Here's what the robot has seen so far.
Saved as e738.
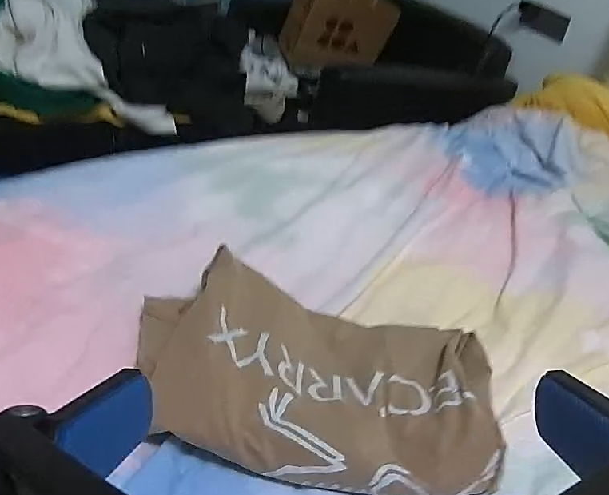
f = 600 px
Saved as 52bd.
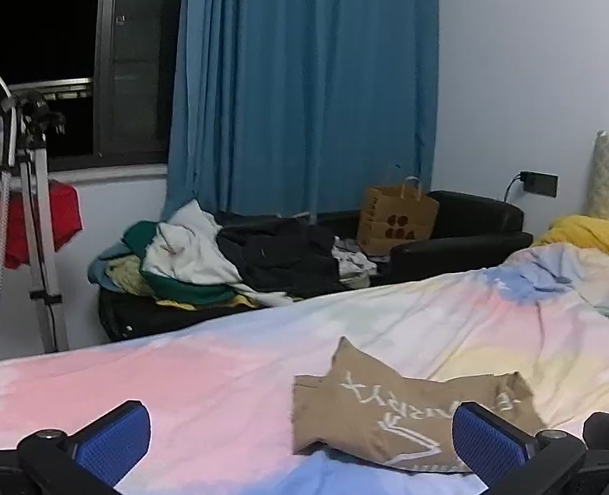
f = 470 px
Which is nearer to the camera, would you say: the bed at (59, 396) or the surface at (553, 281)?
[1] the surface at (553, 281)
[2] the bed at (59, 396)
2

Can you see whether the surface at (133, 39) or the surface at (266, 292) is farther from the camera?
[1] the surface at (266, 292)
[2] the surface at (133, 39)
2

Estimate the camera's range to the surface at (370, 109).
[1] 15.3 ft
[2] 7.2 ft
2

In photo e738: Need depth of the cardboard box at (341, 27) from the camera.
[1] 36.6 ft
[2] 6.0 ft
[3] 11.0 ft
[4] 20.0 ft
2

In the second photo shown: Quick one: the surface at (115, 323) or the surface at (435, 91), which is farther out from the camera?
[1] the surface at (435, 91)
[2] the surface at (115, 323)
1

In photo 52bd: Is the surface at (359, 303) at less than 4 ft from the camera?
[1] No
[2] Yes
2

